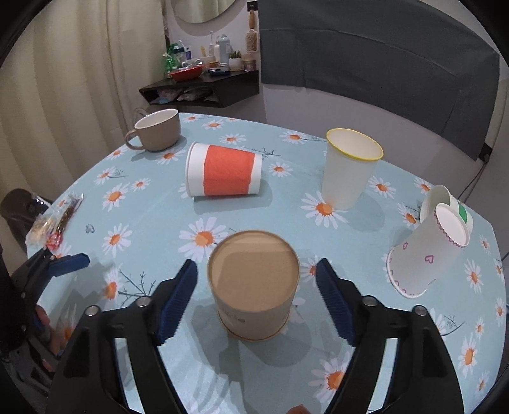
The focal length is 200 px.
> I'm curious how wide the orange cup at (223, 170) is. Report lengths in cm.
roughly 6.2 cm
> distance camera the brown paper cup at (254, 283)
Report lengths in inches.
roughly 3.8 in
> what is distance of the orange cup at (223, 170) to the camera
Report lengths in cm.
roughly 22.7 cm
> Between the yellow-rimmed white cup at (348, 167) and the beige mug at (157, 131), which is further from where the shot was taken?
the beige mug
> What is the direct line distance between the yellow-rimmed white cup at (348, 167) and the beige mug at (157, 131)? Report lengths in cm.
roughly 33.8 cm
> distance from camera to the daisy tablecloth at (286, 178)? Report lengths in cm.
roughly 29.1 cm
